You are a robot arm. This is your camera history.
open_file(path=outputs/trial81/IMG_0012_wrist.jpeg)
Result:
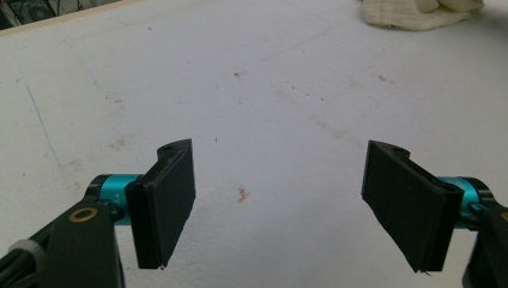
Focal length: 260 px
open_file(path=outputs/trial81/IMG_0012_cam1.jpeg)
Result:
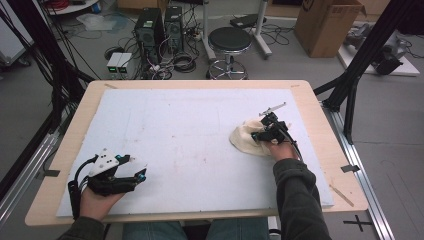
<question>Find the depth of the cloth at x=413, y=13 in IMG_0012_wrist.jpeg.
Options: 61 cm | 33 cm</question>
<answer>33 cm</answer>
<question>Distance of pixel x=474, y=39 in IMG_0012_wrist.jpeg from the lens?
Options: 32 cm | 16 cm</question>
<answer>32 cm</answer>
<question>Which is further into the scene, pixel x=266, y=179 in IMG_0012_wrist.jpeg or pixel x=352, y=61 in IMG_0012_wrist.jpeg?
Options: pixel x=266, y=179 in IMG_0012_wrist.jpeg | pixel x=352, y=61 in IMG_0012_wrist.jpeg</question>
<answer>pixel x=352, y=61 in IMG_0012_wrist.jpeg</answer>
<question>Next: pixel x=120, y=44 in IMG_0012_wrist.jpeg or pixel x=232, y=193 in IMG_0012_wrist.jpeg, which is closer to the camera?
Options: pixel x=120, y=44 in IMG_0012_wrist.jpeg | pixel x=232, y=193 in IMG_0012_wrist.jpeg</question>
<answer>pixel x=232, y=193 in IMG_0012_wrist.jpeg</answer>
